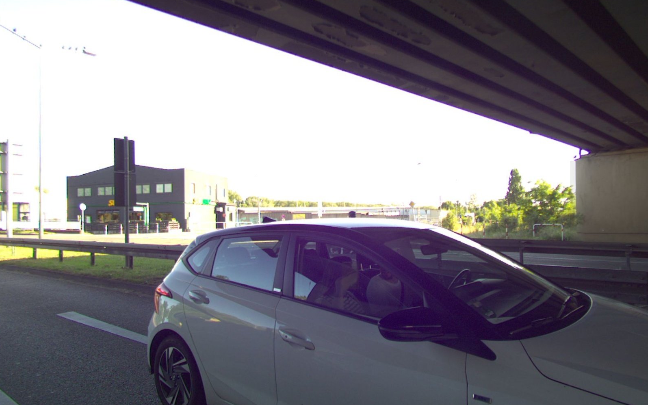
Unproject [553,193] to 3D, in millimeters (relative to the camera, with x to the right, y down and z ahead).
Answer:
(27170, -1003, 49000)

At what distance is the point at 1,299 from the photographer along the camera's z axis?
7.60 metres

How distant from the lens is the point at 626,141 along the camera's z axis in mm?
19946

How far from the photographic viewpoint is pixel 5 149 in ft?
68.0

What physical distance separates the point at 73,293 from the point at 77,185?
169 feet

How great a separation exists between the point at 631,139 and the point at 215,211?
45.0 metres

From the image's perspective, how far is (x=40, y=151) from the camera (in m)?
18.9

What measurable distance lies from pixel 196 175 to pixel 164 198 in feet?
15.5

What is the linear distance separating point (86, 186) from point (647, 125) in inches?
2188

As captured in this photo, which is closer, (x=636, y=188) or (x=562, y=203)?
(x=636, y=188)

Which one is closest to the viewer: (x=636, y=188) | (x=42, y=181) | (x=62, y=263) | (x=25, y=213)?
(x=62, y=263)

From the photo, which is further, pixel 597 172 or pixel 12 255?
pixel 597 172

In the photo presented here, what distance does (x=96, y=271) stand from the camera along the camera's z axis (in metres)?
10.0

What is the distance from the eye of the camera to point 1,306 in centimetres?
691

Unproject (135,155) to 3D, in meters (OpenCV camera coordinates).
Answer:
(-5.34, -1.29, 11.35)

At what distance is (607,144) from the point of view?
20.7 m

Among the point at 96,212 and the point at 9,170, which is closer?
the point at 9,170

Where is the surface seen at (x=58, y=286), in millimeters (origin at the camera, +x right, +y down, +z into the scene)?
(-6085, 1872, 9084)

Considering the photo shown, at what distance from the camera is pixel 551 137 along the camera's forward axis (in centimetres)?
1876

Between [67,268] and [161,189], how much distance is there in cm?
3964

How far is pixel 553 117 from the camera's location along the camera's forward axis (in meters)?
15.1

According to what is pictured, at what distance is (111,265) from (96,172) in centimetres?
4525

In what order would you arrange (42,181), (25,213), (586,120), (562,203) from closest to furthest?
(586,120) < (42,181) < (562,203) < (25,213)
